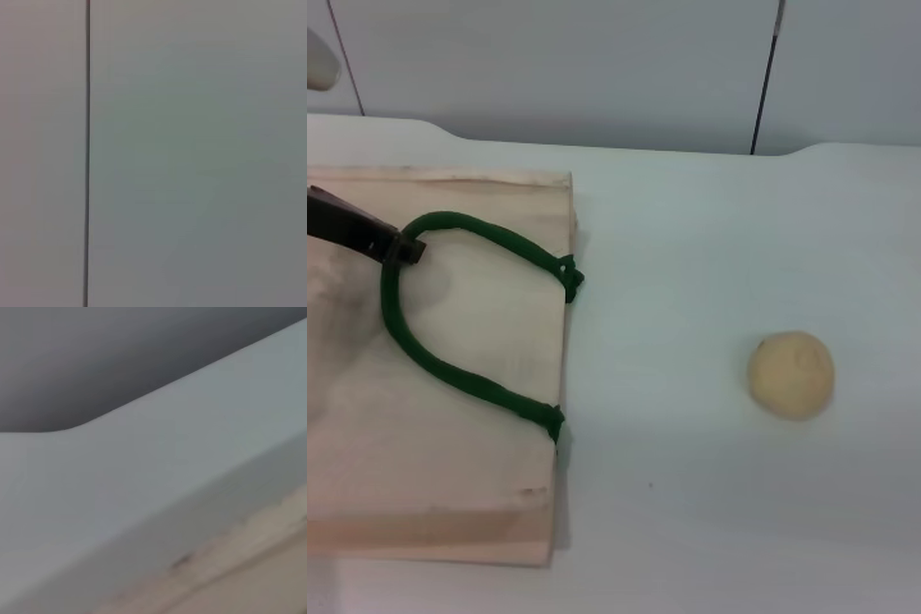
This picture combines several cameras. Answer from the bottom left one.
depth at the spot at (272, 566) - 198 mm
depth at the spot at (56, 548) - 269 mm
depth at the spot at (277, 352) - 333 mm
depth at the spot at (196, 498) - 283 mm
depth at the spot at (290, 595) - 200 mm
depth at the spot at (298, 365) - 328 mm
